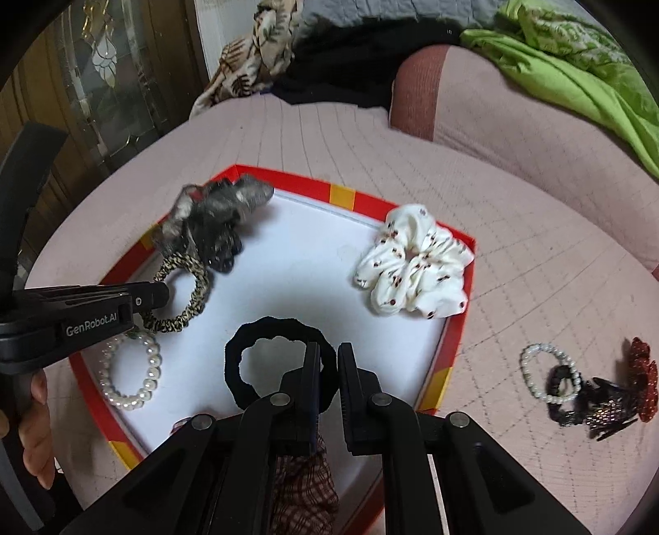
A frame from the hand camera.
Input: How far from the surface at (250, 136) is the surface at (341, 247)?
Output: 32.6 centimeters
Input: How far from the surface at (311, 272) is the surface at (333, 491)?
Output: 14.8 centimeters
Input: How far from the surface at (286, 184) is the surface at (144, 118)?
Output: 93.9 centimeters
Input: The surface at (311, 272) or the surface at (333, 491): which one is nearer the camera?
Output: the surface at (333, 491)
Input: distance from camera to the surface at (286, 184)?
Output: 24.3 centimeters
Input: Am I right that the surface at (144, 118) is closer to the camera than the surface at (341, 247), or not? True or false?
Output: false
